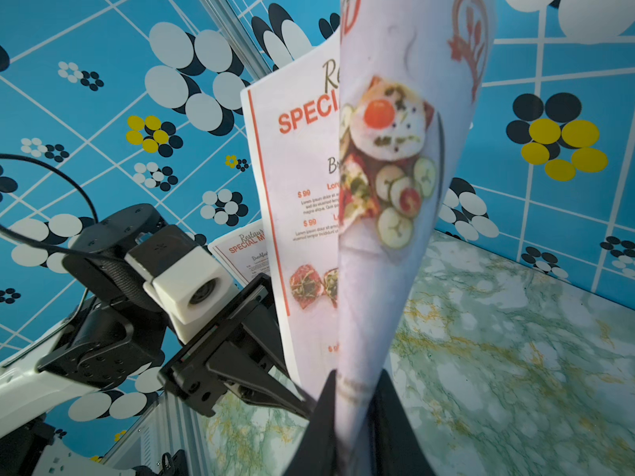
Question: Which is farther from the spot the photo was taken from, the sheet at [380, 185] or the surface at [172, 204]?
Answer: the surface at [172, 204]

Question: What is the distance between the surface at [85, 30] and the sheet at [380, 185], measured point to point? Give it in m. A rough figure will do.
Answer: 0.73 m

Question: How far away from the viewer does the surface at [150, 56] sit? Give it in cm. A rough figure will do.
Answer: 59 cm

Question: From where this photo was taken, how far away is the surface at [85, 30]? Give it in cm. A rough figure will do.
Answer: 54 cm

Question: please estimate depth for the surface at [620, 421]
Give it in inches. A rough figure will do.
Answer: 12 in

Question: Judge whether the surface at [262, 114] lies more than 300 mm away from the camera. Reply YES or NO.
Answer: NO

